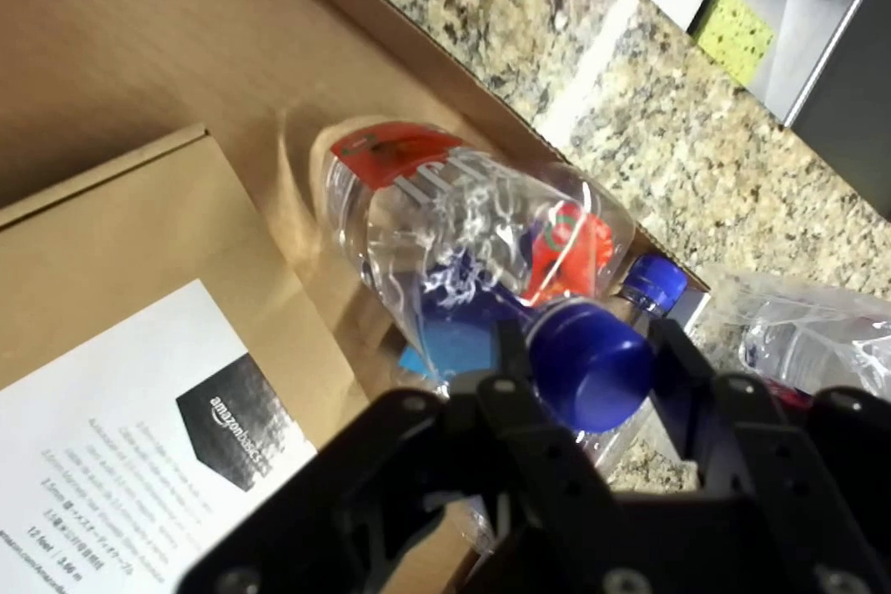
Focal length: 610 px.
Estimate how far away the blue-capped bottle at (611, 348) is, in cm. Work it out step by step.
Real size ~ 3.1 cm
Endpoints: (551, 305), (651, 376)
Size in the image = sqrt((651 - 551)**2 + (376 - 305)**2) = 123 px
Depth = focal length * real size / size in the image = 610 * 3.1 / 123 = 15.4 cm
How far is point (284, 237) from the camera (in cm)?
28.7
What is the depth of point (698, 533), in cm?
9.0
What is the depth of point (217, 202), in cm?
24.4
